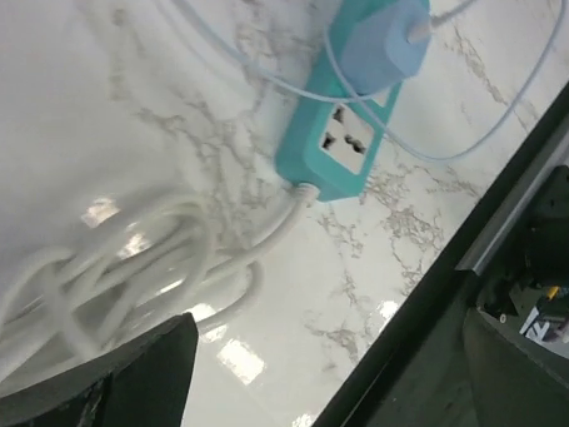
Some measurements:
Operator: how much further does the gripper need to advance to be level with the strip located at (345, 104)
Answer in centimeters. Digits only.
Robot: 18.0
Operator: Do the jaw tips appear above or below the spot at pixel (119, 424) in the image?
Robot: above
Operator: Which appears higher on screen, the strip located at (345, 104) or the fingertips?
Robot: the strip located at (345, 104)
